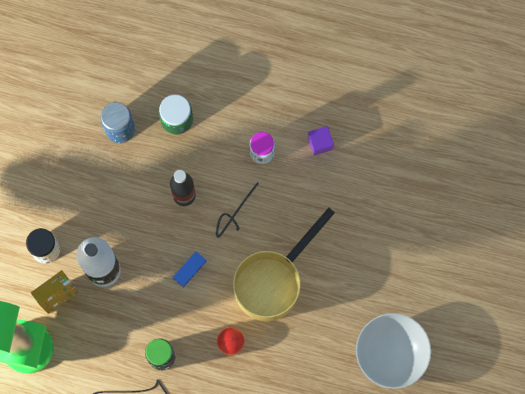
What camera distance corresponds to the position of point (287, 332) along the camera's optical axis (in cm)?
398.9

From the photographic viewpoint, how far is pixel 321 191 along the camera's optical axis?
160.05 inches

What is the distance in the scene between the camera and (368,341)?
3.966 meters

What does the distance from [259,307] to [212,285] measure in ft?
0.441

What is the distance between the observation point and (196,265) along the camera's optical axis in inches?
157.60

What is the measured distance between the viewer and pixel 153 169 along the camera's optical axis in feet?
13.378

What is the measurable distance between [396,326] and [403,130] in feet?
1.714

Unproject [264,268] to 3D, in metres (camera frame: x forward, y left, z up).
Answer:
(4.019, -0.005, -0.186)

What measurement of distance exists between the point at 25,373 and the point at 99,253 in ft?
1.398

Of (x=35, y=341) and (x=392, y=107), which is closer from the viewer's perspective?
(x=35, y=341)

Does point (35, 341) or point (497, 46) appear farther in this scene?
point (497, 46)

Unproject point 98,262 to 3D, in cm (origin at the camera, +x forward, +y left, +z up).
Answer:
(375.9, 39.9, -15.8)

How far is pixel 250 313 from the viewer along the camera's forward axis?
3.919 meters

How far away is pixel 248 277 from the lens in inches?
158.03

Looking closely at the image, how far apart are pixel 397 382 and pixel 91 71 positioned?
3.783ft

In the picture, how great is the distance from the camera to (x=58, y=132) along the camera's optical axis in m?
4.098
